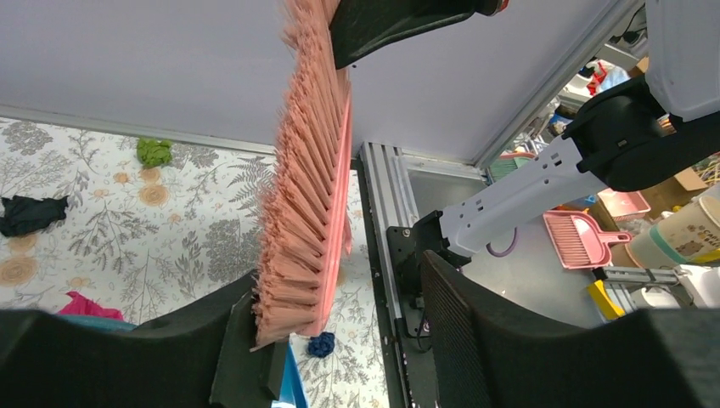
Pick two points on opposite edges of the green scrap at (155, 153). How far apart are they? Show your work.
True span ≈ 5.2 cm
Opposite edges: (137, 153), (171, 153)
Span in the image = 171 - 137 = 34 px
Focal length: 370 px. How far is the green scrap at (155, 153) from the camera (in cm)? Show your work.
Depth = focal length × true span / span in the image = 370 × 5.2 / 34 = 56.6 cm
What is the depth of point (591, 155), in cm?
37.1
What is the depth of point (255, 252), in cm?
56.1
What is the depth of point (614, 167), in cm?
35.7
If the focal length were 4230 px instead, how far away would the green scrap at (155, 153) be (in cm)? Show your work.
Depth = focal length × true span / span in the image = 4230 × 5.2 / 34 = 646.9 cm
